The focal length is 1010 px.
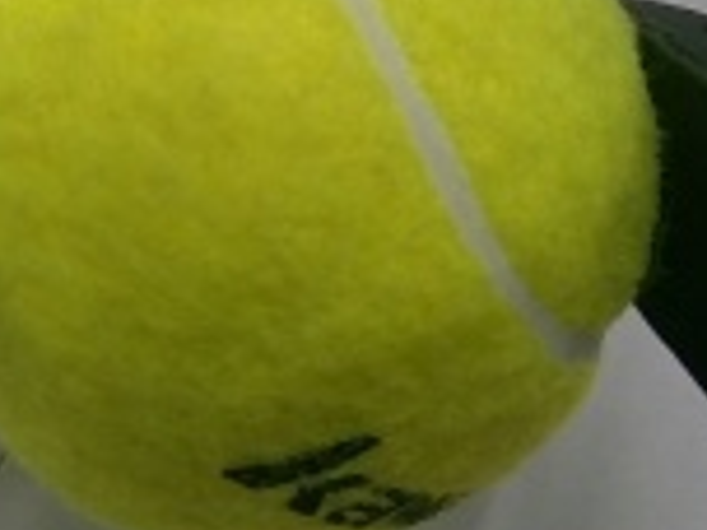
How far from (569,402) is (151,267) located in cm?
3.8

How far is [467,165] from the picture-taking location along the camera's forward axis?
0.243 feet

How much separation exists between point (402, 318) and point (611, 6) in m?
0.04

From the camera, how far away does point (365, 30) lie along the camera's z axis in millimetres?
71

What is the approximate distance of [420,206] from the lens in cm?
7.3

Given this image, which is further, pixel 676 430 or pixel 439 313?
pixel 676 430

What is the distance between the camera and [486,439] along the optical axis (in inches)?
3.30

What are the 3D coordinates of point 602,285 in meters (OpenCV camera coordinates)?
(0.019, 0.001, 0.085)

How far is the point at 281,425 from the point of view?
7.7cm

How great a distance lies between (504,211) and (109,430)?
34 millimetres

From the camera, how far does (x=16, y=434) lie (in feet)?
0.28

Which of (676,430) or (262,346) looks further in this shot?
(676,430)

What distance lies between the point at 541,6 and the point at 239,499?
45mm

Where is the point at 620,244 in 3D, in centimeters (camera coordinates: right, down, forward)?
(2.1, -0.2, 8.6)

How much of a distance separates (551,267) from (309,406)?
0.069ft

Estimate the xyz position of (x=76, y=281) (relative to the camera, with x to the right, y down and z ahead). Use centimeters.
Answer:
(-2.1, 0.1, 7.4)

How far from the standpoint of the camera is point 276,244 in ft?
0.23

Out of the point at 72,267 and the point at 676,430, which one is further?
the point at 676,430

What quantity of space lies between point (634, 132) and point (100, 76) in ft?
0.14

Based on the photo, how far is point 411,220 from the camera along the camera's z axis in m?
0.07

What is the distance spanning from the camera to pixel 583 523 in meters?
0.14
